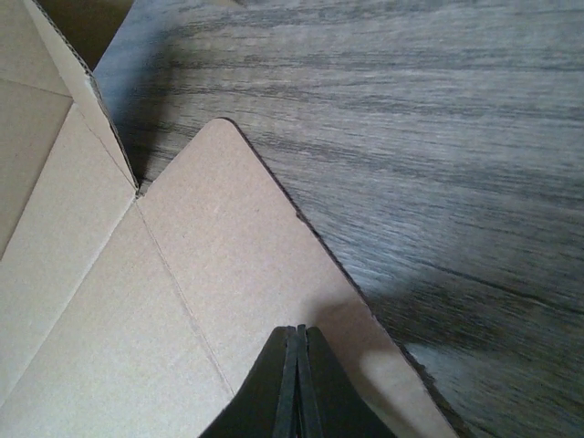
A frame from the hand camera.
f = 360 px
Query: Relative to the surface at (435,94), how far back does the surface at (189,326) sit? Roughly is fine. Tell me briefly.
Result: Close to 5 cm.
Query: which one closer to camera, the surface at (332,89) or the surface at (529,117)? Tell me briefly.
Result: Pretty sure it's the surface at (529,117).
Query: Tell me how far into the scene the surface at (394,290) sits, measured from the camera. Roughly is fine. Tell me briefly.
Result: That's 9 cm.
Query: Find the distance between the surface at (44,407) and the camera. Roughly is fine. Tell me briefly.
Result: The surface at (44,407) sits about 20 cm away.
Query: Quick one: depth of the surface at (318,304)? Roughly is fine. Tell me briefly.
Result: Close to 10 cm.
